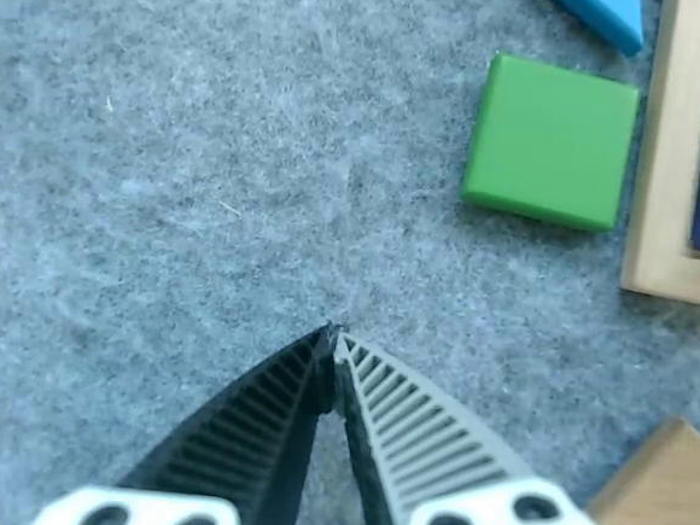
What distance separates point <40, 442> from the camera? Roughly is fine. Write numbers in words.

five inches

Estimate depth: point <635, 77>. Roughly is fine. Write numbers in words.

five inches

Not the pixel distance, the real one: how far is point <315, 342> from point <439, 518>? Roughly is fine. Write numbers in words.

two inches

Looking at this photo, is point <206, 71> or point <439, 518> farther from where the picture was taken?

point <206, 71>

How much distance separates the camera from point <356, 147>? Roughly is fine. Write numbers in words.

five inches

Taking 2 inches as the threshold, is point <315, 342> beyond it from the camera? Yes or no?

yes

